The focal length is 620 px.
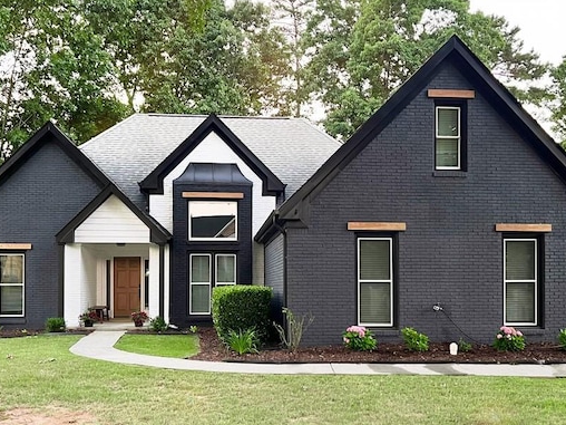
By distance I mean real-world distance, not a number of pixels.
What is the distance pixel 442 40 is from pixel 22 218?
22547mm

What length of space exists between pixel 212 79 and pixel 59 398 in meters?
24.0

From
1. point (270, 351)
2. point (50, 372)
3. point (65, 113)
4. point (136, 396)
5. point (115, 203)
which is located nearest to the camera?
point (136, 396)

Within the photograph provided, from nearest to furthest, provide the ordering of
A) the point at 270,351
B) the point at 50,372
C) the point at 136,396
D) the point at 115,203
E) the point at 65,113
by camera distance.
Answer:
the point at 136,396
the point at 50,372
the point at 270,351
the point at 115,203
the point at 65,113

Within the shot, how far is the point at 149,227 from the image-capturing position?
17708 mm

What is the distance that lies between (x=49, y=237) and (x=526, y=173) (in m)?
13.2

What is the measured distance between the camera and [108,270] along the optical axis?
21045 mm

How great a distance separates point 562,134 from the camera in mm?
36047

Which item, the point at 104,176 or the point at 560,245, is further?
the point at 104,176

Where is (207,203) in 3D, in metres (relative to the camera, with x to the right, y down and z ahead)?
(-2.30, -0.27, 18.97)

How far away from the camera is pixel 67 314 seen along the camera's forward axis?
1797cm

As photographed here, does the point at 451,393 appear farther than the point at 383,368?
No

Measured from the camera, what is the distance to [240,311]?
44.6ft

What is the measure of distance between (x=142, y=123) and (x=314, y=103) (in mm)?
15898

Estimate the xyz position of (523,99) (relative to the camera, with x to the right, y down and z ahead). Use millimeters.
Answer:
(14021, -6566, 36696)

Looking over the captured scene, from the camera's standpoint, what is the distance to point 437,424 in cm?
705

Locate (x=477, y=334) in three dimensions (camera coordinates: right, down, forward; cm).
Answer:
(416, 260, 1331)

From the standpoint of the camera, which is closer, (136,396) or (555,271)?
(136,396)

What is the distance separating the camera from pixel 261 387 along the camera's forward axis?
9.14m

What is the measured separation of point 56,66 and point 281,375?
17.4 m

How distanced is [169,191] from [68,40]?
224 inches

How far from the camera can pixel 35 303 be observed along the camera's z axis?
18.1 metres

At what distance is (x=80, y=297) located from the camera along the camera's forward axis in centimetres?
1814
